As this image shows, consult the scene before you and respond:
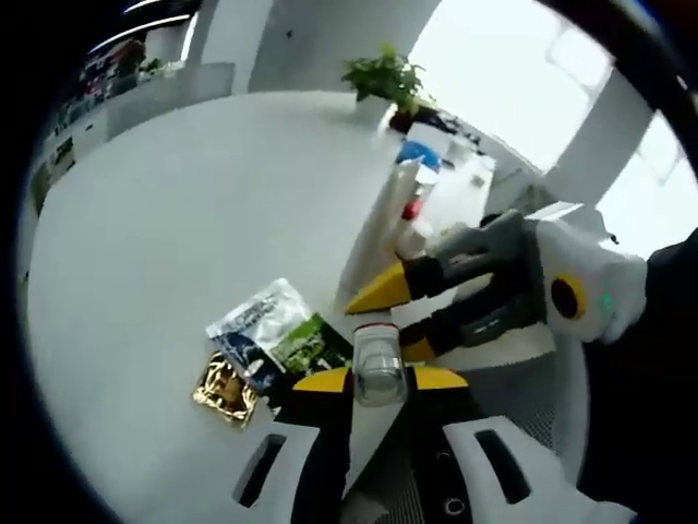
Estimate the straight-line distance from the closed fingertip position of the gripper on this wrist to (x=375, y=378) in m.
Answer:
0.019

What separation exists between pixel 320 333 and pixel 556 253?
23.0 cm

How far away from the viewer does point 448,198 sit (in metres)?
0.592

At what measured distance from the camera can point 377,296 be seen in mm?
145

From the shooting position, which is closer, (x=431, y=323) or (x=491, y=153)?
(x=431, y=323)

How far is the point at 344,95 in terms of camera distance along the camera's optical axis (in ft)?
3.821

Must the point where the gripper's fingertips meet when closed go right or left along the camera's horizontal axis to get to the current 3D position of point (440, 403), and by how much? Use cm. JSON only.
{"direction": "right", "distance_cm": 2.6}

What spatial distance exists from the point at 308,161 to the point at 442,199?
0.349 meters

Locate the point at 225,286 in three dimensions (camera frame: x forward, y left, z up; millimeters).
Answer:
(237, 177, -21)

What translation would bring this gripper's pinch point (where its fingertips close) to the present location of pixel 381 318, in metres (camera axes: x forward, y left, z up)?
(0.034, -0.009, 0.017)

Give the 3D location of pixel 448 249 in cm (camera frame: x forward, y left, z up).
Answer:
(13.3, -4.6, 1.2)

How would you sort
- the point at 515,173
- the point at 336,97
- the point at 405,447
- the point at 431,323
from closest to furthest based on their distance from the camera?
the point at 431,323
the point at 405,447
the point at 336,97
the point at 515,173

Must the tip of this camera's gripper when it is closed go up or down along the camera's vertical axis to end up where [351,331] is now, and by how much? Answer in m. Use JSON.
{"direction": "down", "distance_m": 0.022}

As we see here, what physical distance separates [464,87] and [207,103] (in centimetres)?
201.0

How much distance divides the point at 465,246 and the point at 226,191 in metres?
0.388

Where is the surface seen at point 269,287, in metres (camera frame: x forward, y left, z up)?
(0.259, 0.123, -0.022)

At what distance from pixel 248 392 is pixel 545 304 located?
0.257m

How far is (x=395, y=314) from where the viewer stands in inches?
11.72

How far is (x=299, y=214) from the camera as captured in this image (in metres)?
0.353

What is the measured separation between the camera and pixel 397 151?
70.2 cm

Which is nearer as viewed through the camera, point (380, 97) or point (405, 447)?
point (405, 447)

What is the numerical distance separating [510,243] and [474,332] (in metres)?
0.066

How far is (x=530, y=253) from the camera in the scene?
118mm

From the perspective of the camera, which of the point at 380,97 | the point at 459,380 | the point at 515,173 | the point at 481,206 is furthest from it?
the point at 515,173

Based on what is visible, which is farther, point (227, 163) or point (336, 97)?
point (336, 97)

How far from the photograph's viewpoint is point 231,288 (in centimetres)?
23.9

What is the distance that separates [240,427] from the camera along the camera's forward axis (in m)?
0.153
